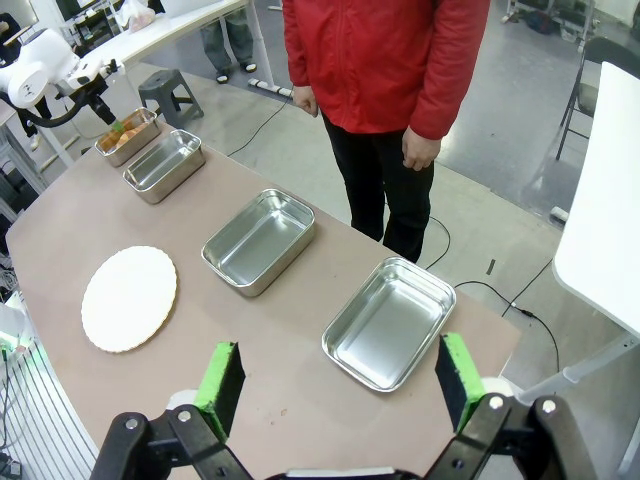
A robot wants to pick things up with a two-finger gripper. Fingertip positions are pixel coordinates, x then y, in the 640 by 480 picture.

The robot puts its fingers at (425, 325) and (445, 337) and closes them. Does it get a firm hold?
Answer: Yes

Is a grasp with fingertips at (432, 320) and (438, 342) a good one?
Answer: No

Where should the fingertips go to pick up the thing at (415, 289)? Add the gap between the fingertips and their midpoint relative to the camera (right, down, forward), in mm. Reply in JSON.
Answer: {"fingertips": [[358, 280], [386, 294]], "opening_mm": 49, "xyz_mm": [79, 62, 547]}

